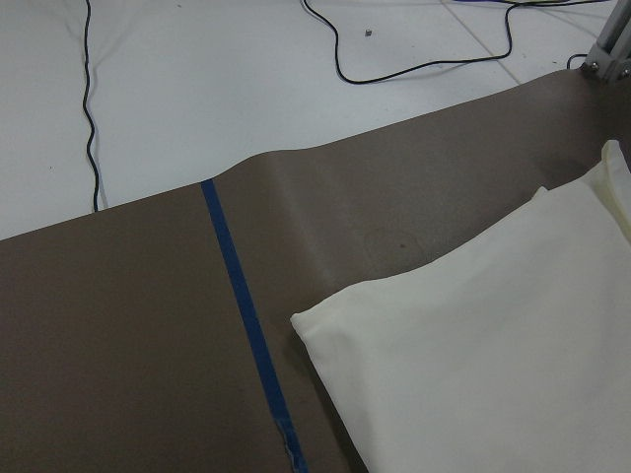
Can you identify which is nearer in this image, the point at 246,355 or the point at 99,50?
the point at 246,355

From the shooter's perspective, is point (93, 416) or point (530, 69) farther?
point (530, 69)

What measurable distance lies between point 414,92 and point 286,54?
18.5 centimetres

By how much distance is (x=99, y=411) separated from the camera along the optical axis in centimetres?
27.9

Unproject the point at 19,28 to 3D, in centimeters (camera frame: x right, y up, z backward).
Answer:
(-44.3, 31.6, -68.0)

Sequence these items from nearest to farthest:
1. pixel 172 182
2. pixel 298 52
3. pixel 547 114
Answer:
pixel 547 114 < pixel 172 182 < pixel 298 52

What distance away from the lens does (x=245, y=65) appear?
0.62 m

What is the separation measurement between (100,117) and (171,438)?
0.44 m

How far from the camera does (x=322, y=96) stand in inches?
22.97

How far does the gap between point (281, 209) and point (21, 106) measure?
0.44 meters

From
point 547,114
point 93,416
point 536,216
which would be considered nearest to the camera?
point 93,416

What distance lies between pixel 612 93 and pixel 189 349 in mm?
425

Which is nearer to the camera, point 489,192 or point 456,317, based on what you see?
point 456,317

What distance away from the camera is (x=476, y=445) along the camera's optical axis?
0.861 ft

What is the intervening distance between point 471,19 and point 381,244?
1.621 ft

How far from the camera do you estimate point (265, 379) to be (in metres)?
0.29

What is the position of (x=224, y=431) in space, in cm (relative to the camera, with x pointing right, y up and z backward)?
(-5.4, -11.4, -27.1)

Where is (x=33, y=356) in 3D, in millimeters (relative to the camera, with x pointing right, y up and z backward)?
(-185, -77, -299)

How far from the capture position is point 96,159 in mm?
533

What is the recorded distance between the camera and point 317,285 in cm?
32.2

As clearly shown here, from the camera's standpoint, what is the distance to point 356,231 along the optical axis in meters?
0.34

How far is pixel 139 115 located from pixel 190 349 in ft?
1.25

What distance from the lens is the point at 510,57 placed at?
616mm
